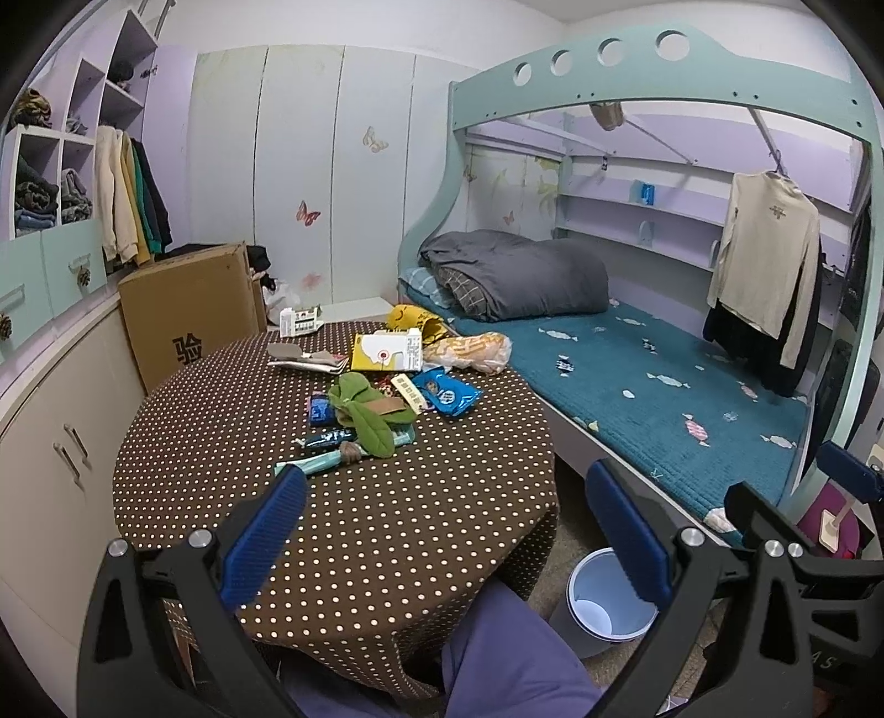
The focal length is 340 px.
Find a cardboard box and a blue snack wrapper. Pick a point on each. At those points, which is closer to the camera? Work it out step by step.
Cardboard box: pixel (188, 310), depth ≈ 81.1 cm
Blue snack wrapper: pixel (446, 394), depth ≈ 41.2 cm
Comparison: 41.2 < 81.1
Answer: blue snack wrapper
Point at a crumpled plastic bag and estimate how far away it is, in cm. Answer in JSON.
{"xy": [470, 351], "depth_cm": 47.3}
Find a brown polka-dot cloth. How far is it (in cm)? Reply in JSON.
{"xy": [359, 525], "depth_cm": 25.2}
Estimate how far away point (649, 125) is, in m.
1.306
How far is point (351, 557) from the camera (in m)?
0.224
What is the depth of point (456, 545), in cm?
24.0
